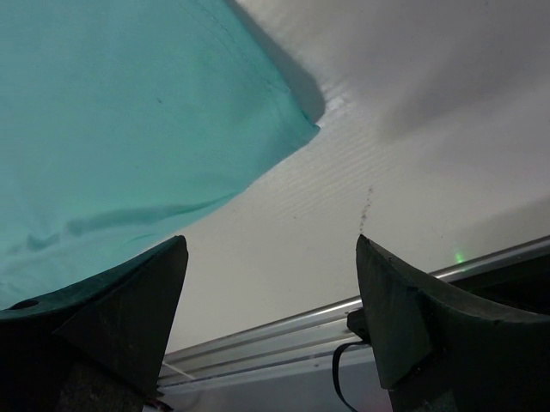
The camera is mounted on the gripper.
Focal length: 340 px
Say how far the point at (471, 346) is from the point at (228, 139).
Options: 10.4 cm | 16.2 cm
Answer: 16.2 cm
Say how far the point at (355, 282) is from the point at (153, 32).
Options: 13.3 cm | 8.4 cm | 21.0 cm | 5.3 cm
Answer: 21.0 cm
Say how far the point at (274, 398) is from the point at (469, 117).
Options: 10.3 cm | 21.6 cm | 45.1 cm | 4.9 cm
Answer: 45.1 cm
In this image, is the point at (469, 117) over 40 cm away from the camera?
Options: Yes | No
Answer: No
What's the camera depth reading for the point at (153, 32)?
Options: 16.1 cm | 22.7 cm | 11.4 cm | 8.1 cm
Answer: 16.1 cm
